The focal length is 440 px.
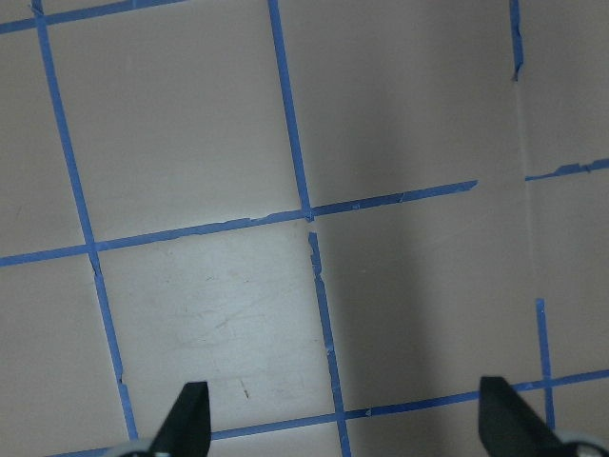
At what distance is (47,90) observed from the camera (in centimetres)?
46.4

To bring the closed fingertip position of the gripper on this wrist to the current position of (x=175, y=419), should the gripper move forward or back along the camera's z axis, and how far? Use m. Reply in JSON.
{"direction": "back", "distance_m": 0.040}

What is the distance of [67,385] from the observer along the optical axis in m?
0.507

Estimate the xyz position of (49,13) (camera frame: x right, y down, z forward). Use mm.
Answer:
(-269, -222, 454)

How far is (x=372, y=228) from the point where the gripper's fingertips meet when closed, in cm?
33.5

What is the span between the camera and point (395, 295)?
495 millimetres

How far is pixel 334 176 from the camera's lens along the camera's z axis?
18.79 inches

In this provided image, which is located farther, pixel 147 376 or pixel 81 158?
pixel 147 376

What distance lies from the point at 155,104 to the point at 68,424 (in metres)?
0.383

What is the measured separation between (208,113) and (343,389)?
13.56 inches

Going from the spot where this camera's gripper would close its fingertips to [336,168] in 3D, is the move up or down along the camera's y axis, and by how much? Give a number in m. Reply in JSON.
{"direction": "up", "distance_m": 0.122}

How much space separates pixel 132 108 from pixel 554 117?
450 mm

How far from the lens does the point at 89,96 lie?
465mm

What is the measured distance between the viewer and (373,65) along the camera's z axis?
1.517 feet

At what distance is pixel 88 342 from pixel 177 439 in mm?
451

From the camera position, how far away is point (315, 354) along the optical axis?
50.3cm

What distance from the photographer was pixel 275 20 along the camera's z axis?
456mm

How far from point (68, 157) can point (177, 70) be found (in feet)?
0.495

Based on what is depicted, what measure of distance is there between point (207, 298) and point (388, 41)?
339 mm

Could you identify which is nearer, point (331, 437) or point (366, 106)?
point (366, 106)

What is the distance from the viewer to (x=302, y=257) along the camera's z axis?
19.24 inches

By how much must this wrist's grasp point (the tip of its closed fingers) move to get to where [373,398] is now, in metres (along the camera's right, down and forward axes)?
(0.063, 0.140, 0.350)

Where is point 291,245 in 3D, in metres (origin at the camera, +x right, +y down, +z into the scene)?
(-0.019, 0.019, 0.487)

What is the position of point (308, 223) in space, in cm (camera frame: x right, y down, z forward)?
(0.0, -0.5, 48.4)
